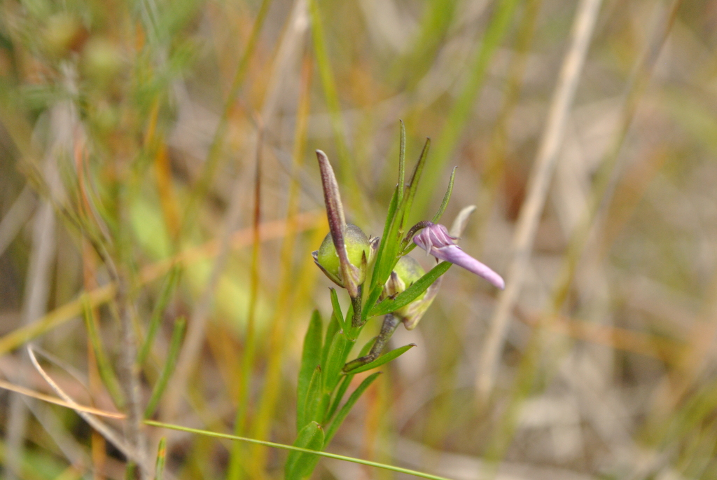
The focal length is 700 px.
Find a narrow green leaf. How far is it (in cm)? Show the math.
Location: (395, 235)
Opposite edges: (365, 319), (429, 139)
Span in the image = sqrt((429 - 365)**2 + (319 - 139)**2) = 191 px
Physical span ~ 1.9 cm
Depth = focal length * physical span / span in the image = 700 * 1.9 / 191 = 7.0 cm
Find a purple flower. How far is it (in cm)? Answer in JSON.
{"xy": [453, 252], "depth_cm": 6.7}
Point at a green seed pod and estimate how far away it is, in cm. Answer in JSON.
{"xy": [405, 282], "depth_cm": 7.3}
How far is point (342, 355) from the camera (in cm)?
7.5
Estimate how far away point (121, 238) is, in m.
0.104
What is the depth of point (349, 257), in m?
0.070
